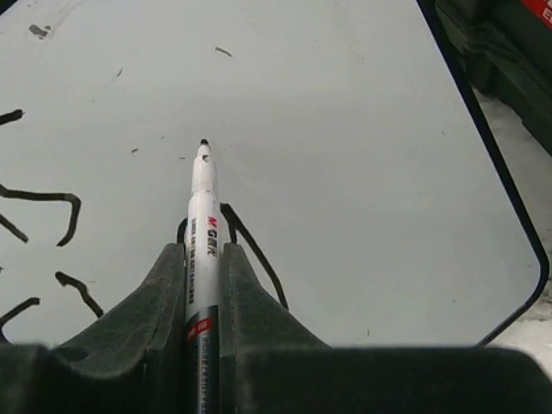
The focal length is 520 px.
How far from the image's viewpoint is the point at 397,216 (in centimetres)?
24.1

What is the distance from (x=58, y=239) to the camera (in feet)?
0.604

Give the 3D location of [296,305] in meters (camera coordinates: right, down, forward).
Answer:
(0.009, 0.045, 0.242)

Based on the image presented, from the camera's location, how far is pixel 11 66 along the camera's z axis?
6.04 inches

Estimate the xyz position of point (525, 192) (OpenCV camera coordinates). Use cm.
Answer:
(16.5, -1.0, 35.8)

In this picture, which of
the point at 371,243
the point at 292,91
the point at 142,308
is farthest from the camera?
the point at 371,243

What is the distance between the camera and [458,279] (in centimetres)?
27.7

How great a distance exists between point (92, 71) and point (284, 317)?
112 mm

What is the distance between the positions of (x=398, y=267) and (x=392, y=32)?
113 millimetres

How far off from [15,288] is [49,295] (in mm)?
13

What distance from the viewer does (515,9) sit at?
267mm

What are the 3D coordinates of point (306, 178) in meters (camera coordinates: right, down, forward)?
(0.012, -0.012, 0.213)

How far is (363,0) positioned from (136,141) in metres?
0.097

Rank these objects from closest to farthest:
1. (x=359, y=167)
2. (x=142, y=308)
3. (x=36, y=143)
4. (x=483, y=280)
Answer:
1. (x=142, y=308)
2. (x=36, y=143)
3. (x=359, y=167)
4. (x=483, y=280)

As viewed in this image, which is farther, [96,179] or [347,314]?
[347,314]

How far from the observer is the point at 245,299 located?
0.337 feet

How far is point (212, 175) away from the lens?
6.63 inches

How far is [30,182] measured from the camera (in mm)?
171

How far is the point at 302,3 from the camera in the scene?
0.181 metres

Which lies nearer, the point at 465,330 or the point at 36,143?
the point at 36,143

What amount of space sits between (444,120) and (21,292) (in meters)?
0.186

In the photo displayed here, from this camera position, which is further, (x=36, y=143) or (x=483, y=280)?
(x=483, y=280)

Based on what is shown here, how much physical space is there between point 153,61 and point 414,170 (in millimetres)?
125
